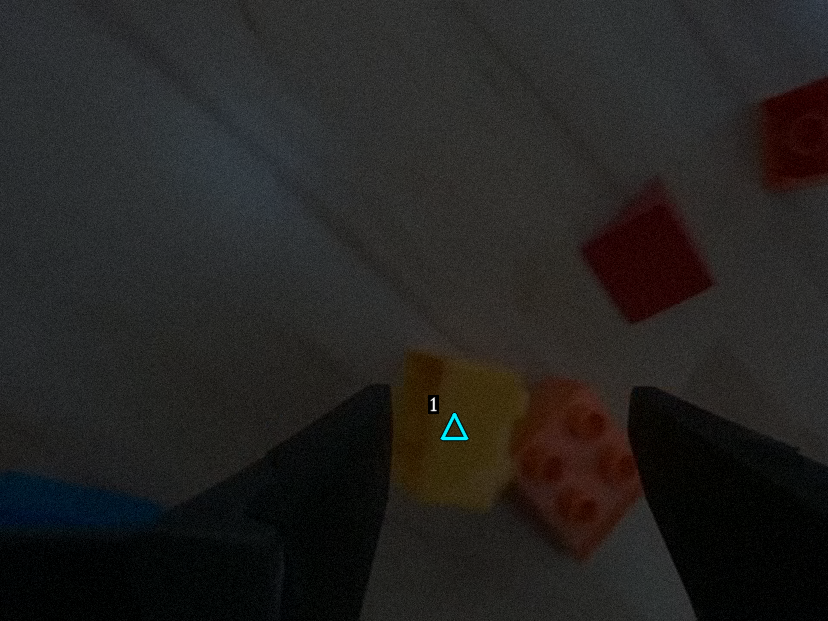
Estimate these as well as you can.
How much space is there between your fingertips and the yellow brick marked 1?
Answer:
approximately 2.0 cm
